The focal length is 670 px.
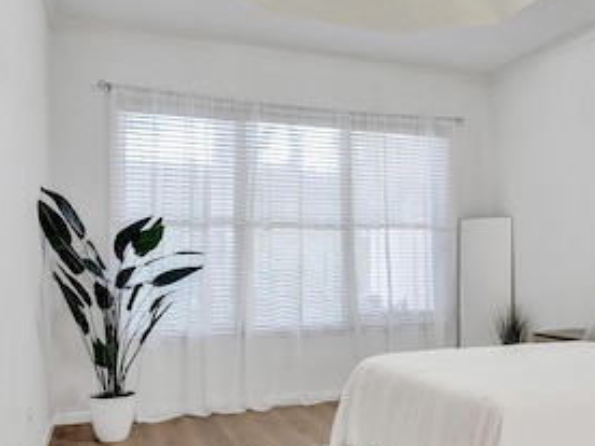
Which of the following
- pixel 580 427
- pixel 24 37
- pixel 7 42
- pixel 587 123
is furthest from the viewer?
pixel 587 123

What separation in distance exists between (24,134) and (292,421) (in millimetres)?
2577

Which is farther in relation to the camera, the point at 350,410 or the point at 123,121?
the point at 123,121

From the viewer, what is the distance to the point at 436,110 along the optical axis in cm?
609

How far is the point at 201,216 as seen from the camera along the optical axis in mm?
5438

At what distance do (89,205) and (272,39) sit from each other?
184 cm

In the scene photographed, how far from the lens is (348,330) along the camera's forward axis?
5725 millimetres

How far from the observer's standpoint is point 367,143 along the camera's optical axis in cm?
584

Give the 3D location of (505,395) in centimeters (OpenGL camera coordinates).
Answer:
(78, -65, -239)

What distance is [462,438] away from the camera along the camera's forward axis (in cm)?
247

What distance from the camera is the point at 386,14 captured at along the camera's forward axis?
495 centimetres

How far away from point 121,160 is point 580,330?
3.59 metres

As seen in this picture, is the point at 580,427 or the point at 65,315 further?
the point at 65,315

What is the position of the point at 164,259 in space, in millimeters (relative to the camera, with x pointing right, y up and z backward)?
(-914, -276, -5274)

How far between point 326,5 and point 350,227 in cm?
180

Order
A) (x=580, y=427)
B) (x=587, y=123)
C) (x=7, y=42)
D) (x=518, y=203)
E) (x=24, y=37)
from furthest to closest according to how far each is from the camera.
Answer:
1. (x=518, y=203)
2. (x=587, y=123)
3. (x=24, y=37)
4. (x=7, y=42)
5. (x=580, y=427)

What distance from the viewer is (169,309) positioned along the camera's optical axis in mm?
5337

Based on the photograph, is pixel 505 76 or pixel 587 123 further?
pixel 505 76

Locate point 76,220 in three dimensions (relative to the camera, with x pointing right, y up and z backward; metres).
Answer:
(-1.30, 0.01, -4.56)

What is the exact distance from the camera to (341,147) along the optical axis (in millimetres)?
5780

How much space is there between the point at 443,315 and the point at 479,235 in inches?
31.5

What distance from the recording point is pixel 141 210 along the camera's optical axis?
17.6 ft

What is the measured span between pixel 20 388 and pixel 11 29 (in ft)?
5.30
